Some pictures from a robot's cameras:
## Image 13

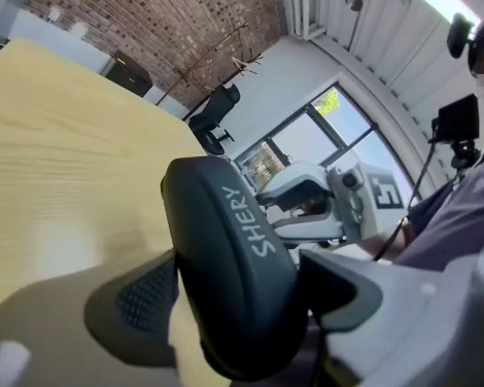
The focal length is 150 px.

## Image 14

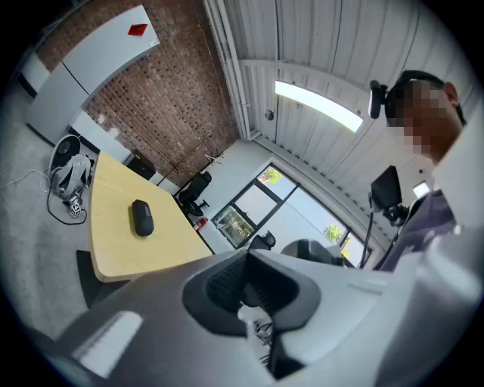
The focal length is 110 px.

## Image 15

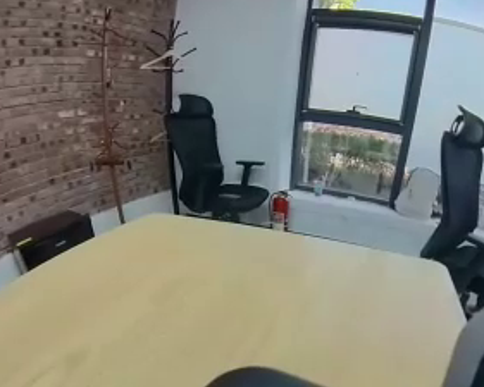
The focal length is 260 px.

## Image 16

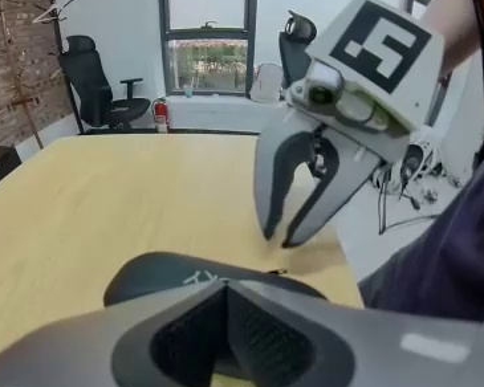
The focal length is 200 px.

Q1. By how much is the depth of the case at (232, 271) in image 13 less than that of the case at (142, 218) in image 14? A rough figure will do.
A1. 216 millimetres

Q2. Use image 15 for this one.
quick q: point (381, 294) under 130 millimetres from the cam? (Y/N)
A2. N

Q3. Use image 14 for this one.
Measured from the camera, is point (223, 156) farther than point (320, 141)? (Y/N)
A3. Y

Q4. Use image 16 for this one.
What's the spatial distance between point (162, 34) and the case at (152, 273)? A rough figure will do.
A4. around 2244 millimetres

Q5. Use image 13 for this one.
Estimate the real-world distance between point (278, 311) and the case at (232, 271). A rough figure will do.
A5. around 43 millimetres

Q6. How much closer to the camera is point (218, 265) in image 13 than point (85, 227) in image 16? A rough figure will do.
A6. 98 millimetres

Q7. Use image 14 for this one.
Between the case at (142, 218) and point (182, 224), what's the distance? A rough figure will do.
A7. around 324 millimetres

